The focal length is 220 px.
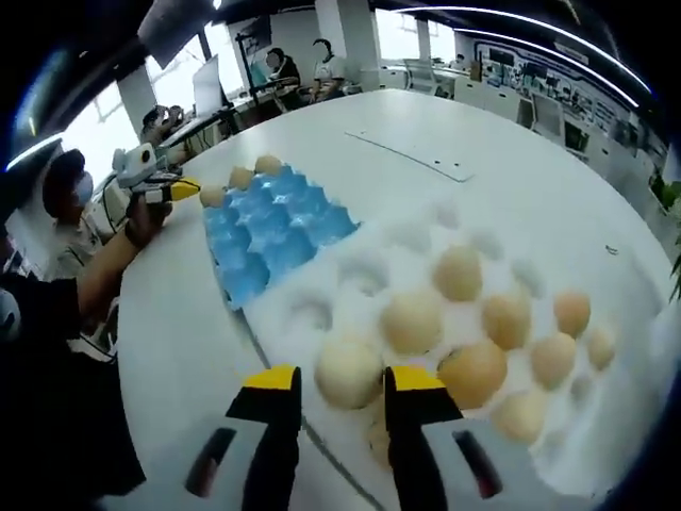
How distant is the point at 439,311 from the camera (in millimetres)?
133

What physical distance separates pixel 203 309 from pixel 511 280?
29.5 cm

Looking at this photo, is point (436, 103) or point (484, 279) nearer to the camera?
point (484, 279)

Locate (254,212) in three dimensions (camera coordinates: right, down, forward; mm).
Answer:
(-105, -61, 244)

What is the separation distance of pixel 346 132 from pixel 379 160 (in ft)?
0.571

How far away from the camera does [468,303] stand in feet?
0.452

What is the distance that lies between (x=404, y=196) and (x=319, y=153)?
21.0 centimetres

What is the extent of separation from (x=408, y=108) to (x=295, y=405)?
76.4 cm

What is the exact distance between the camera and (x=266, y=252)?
0.639 ft

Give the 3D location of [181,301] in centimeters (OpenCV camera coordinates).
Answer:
(-19.6, 4.5, 21.6)

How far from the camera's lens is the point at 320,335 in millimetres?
140

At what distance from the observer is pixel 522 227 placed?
21.4 cm

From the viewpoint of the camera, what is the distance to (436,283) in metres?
0.150

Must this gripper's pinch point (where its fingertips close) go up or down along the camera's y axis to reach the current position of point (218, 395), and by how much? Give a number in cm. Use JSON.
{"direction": "down", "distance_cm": 5.8}

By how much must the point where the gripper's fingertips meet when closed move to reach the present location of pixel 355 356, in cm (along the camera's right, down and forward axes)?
(-0.5, -0.3, -0.7)

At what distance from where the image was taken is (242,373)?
160 millimetres

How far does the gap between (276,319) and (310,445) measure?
9.8 centimetres

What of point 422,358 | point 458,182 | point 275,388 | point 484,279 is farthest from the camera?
point 458,182

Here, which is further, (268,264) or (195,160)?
(195,160)

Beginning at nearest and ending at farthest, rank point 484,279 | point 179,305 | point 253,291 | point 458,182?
point 484,279, point 253,291, point 179,305, point 458,182

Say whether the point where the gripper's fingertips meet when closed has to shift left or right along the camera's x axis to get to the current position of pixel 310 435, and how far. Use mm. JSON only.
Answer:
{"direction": "left", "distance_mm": 36}

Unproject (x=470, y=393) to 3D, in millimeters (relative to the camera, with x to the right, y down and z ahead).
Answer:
(70, 71, 94)

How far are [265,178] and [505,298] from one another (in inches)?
12.34

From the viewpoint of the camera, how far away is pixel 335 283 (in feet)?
0.535

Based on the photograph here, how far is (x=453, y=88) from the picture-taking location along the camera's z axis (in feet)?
5.998

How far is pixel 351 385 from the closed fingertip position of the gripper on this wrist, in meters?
0.023

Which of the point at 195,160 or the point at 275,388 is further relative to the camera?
the point at 195,160
